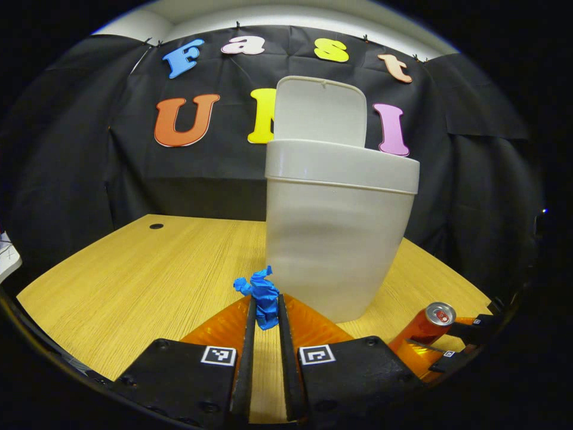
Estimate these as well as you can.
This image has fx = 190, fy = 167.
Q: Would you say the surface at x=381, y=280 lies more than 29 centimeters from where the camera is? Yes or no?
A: No.
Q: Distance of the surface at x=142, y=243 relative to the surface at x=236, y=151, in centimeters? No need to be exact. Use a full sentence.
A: Measured point to point, the surface at x=236, y=151 and the surface at x=142, y=243 are 49 centimeters apart.
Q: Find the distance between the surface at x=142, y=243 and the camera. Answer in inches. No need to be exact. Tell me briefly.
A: The depth of the surface at x=142, y=243 is 17 inches.
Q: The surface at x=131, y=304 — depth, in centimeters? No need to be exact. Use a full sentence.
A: The camera sees the surface at x=131, y=304 at a depth of 21 centimeters.
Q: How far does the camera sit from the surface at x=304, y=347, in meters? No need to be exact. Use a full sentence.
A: From where the picture was taken, the surface at x=304, y=347 is about 0.07 meters away.
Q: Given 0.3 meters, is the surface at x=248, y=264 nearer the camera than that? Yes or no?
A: No.
